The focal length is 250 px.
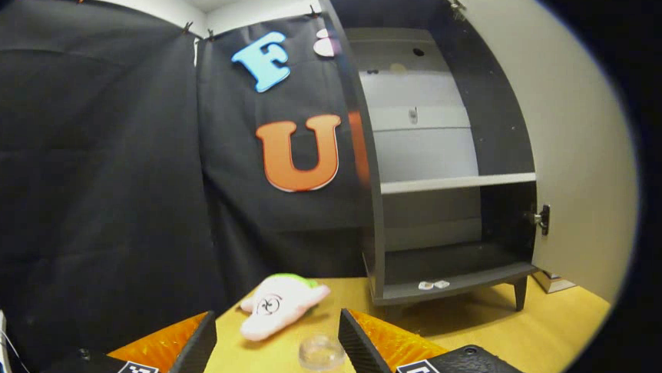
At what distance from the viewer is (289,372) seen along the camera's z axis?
11.78 inches

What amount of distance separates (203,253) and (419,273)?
0.726 m

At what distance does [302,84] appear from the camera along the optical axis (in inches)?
34.18

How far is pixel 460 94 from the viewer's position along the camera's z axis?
0.619 metres

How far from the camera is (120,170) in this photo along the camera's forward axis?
544mm

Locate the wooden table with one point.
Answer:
[531,338]

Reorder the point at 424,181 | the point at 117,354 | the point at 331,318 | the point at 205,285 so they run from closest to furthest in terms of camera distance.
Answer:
the point at 117,354 < the point at 424,181 < the point at 331,318 < the point at 205,285

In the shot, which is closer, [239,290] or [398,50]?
[398,50]

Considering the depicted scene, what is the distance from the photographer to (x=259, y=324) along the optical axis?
1.273 ft

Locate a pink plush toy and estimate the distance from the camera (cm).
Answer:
(280, 303), 44.9 cm

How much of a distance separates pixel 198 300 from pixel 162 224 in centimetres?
35.6

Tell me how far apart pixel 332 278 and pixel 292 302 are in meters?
0.362

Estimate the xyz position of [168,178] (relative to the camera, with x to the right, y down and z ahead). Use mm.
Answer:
(-542, -44, 687)

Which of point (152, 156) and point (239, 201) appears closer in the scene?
point (152, 156)

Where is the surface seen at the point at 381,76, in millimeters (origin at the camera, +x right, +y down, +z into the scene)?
(161, -365, 641)

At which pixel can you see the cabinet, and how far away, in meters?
[442,159], 0.624 meters

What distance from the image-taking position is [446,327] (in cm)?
40.2

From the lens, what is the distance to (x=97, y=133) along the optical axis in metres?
0.469

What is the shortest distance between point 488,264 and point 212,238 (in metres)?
0.878

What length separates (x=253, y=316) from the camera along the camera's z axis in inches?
16.13
